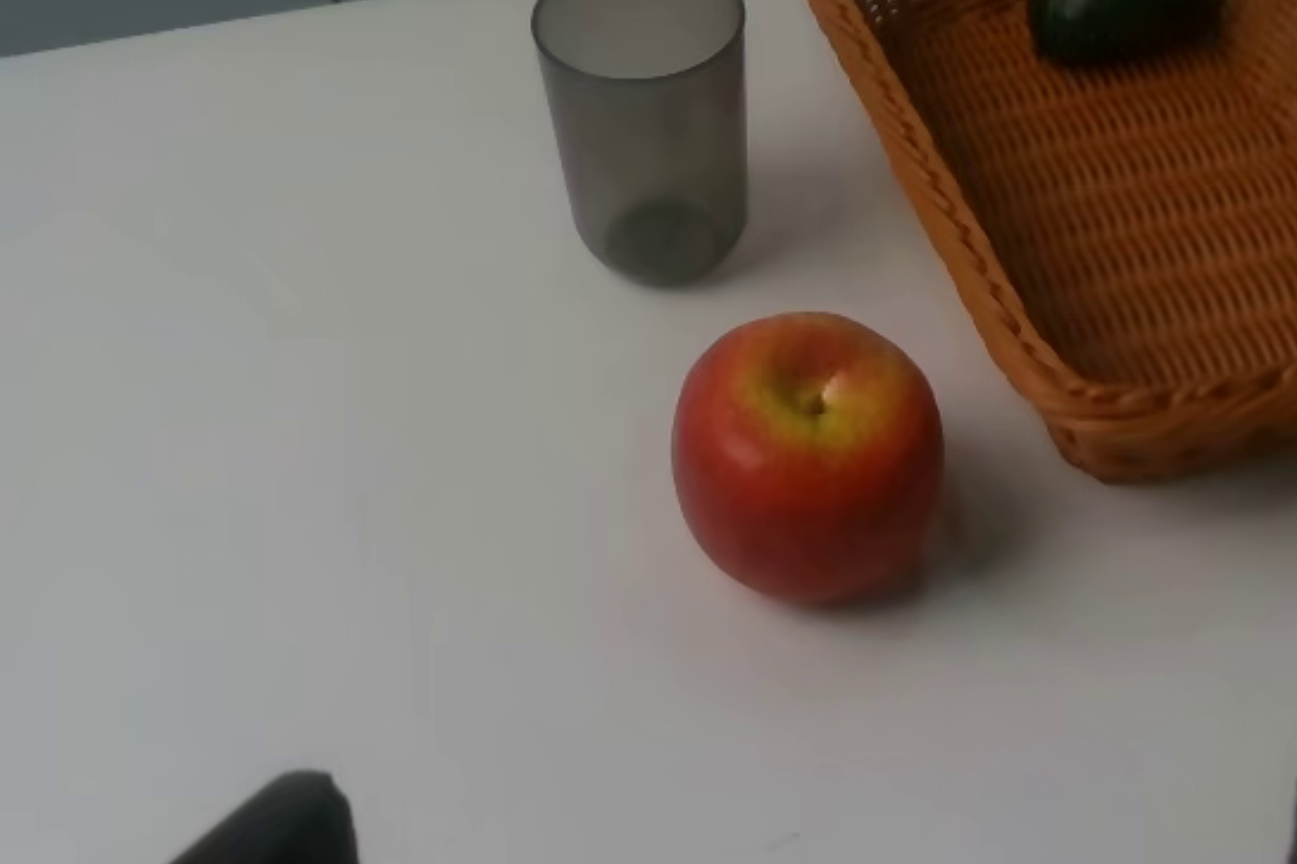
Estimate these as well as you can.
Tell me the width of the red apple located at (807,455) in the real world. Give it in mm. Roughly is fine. Approx. 74 mm.
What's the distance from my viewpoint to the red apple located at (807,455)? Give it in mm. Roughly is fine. Approx. 376 mm.
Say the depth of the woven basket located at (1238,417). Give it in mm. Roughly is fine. Approx. 391 mm.
